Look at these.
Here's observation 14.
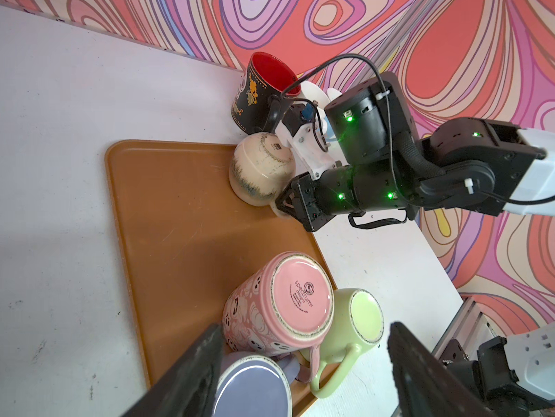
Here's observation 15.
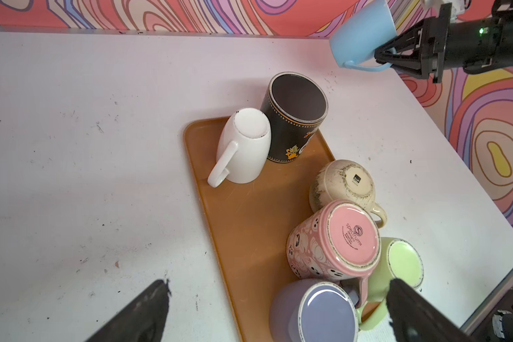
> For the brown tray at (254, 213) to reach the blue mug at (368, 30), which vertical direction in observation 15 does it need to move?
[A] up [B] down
[A]
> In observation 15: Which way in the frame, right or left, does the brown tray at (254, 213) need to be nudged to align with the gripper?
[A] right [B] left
[A]
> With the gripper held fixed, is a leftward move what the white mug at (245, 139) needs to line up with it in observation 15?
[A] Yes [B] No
[B]
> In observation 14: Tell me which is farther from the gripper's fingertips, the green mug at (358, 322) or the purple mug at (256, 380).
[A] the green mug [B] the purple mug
[A]
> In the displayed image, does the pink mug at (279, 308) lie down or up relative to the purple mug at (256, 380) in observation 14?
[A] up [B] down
[A]
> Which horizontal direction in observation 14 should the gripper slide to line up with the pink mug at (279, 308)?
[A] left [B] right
[A]
